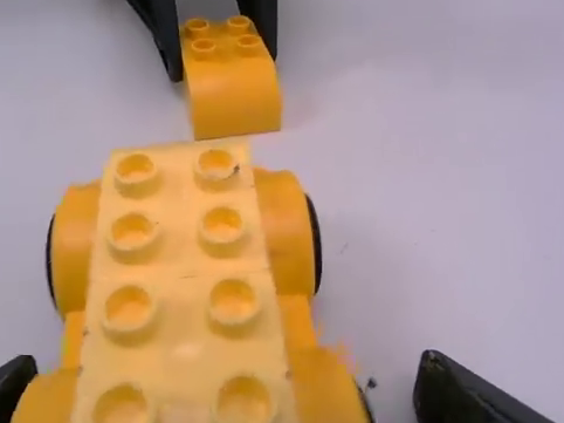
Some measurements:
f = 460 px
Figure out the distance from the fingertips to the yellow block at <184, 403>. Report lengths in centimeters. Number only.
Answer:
3.3
